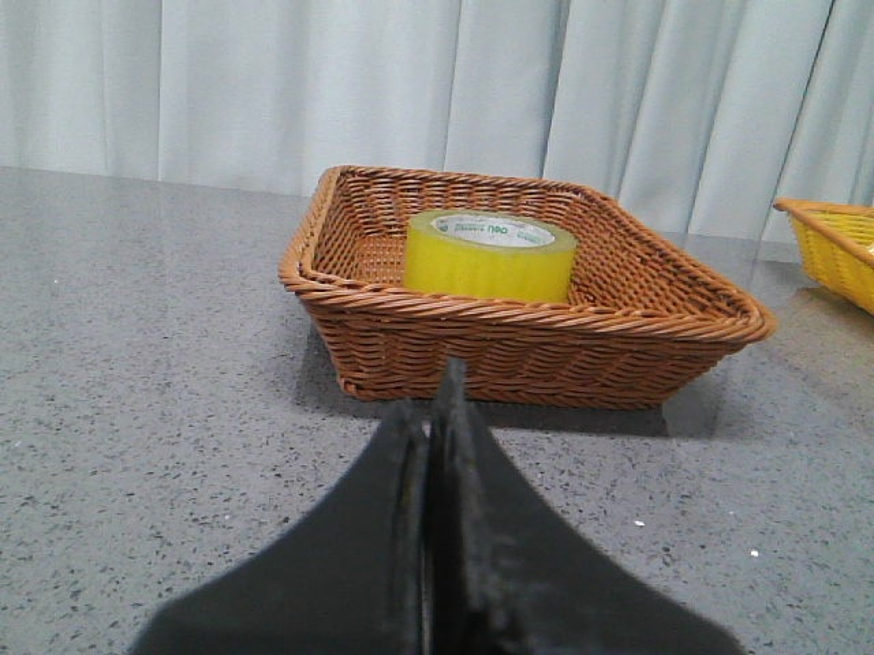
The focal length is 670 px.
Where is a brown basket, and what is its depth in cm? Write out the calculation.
Location: (546, 341)
Edges: (280, 280), (753, 296)
Size in pixels = √((753 − 280)² + (296 − 280)²) = 473 px
Real size ≈ 23.9 cm
Distance from the camera = focal length × real size / size in pixels = 670 × 23.9 / 473 = 33.9 cm
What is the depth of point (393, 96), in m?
0.739
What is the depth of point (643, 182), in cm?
79.4
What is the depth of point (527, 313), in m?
0.295
